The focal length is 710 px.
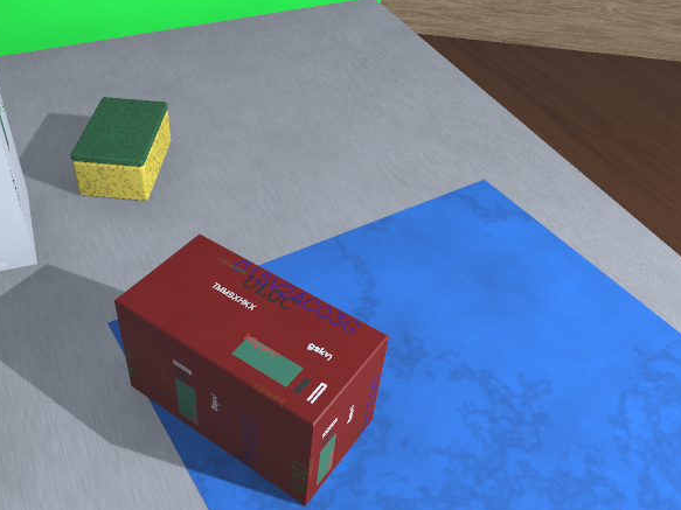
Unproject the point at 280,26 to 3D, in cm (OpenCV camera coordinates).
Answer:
(-6.7, -25.7, 80.3)

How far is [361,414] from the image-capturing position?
399mm

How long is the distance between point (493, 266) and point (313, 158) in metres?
0.185

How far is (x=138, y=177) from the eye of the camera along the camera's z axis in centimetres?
54.3

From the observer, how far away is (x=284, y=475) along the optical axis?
14.79 inches

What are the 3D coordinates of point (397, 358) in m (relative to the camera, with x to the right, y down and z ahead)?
(0.037, 0.067, 0.464)

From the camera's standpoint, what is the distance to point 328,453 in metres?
0.375

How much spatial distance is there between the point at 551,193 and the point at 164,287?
0.359 metres

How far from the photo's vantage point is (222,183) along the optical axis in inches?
23.03

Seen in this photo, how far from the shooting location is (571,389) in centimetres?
45.9

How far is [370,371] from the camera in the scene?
37.5cm

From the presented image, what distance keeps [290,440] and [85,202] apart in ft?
0.989

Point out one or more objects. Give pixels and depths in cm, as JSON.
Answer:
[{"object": "sponge", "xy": [122, 148], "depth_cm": 54.2}]

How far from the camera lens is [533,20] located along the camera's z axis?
2.727m
